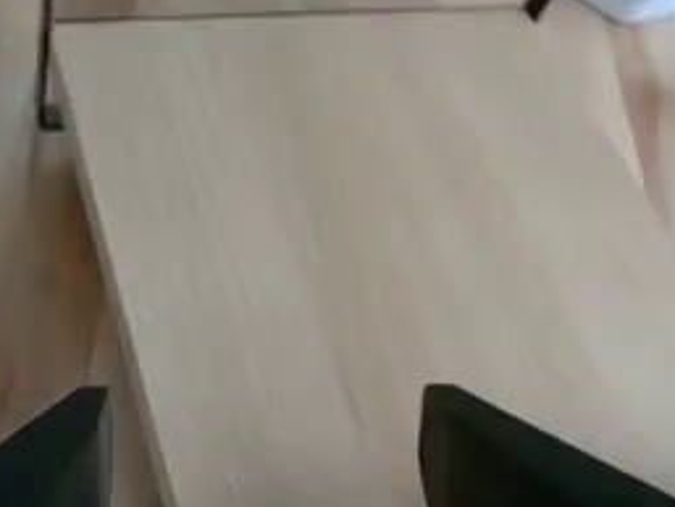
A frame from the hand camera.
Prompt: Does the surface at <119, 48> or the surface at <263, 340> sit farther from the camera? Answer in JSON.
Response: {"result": "surface at <119, 48>"}

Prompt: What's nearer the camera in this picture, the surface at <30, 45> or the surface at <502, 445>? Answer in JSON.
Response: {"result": "surface at <502, 445>"}

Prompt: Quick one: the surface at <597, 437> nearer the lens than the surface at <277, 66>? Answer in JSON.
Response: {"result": true}

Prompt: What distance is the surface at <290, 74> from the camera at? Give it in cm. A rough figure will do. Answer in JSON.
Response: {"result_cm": 30}

